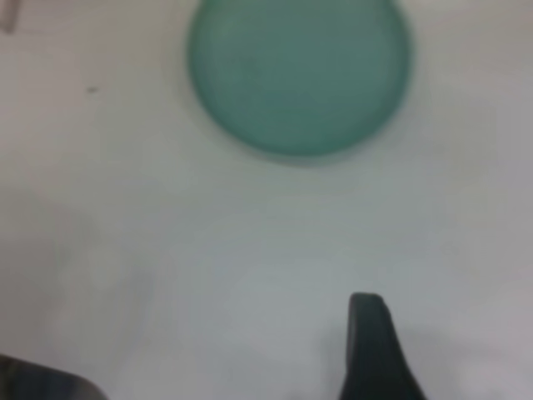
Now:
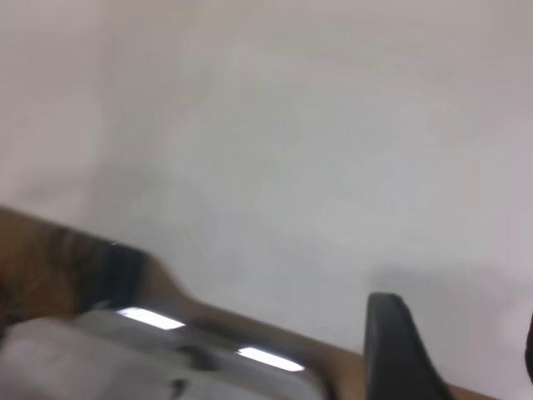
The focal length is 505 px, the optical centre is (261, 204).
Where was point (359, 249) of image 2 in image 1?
[302, 362]
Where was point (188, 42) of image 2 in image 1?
[134, 162]
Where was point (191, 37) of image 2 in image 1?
[136, 157]
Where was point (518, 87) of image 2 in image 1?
[436, 205]
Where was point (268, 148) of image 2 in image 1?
[212, 263]
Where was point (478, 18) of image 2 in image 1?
[397, 145]
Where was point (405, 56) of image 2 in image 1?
[336, 177]
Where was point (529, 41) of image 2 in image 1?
[442, 165]
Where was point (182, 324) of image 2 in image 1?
out of view
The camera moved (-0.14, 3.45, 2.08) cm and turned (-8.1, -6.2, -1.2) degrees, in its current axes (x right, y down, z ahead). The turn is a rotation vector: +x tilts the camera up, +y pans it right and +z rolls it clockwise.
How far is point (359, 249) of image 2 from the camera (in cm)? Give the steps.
In image 1: (302, 362)
Lens distortion: small
Corrected for the turn = (302, 362) rotated by (8.1, 6.2, 1.2) degrees = (353, 289)
Disparity in y = 289 − 249 = 40 px
Pixels from centre = 289 − 204 = 85 px
Depth = (focal length × move down − pixels from centre × move ahead) ÷ disparity = (505 × 3.45 − 85 × 2.08) ÷ 40 = (1742.25 − 176.8) ÷ 40 = 1565.45 ÷ 40 = 39.1 cm
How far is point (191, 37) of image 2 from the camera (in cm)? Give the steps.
In image 1: (136, 157)
Lens distortion: small
Corrected for the turn = (136, 157) rotated by (8.1, 6.2, 1.2) degrees = (192, 83)
Disparity in y = 83 − 37 = 46 px
Pixels from centre = 83 − 204 = -121 px
Depth = (focal length × move down − pixels from centre × move ahead) ÷ disparity = (505 × 3.45 − (-121) × 2.08) ÷ 46 = (1742.25 − (-251.68)) ÷ 46 = 1993.93 ÷ 46 = 43.3 cm
